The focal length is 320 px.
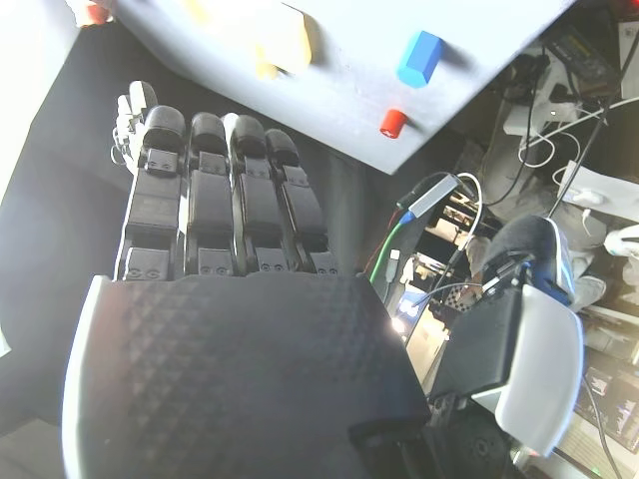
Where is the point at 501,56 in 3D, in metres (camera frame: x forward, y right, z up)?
(0.272, 0.159, 0.171)

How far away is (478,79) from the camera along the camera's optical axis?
0.314 m

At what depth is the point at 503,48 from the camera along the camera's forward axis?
0.864 ft

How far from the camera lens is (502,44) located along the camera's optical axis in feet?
0.851

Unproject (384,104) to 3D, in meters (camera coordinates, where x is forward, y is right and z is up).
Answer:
(0.457, 0.090, 0.211)

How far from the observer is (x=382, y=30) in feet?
1.010

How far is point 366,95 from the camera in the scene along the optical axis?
45.6cm

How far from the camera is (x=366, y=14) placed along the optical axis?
0.296m

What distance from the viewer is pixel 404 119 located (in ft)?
1.538

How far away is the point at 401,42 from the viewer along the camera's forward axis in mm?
313

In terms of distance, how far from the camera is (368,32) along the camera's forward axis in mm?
320
